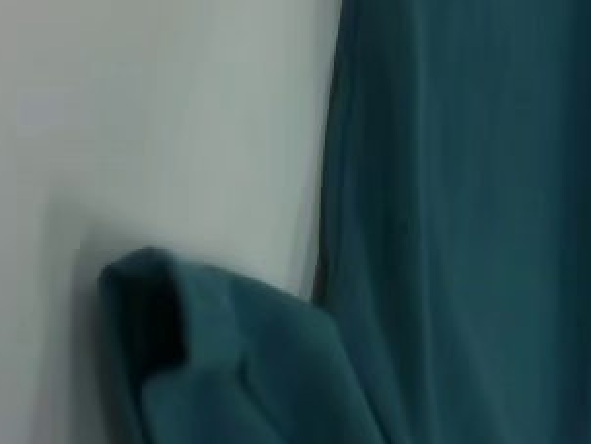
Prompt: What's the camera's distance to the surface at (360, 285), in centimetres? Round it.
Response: 25cm

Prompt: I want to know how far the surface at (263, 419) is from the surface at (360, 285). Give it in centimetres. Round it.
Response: 5cm

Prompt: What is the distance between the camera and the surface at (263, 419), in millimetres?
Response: 214mm

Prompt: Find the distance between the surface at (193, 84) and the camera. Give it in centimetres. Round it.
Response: 22cm

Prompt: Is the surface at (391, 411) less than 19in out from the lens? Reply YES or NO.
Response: YES

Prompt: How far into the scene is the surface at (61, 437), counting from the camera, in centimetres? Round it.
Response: 18cm

